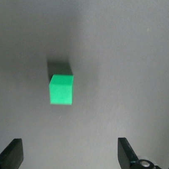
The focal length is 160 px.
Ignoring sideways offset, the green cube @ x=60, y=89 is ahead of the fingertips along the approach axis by 0.089 m.
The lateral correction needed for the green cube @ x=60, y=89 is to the left.
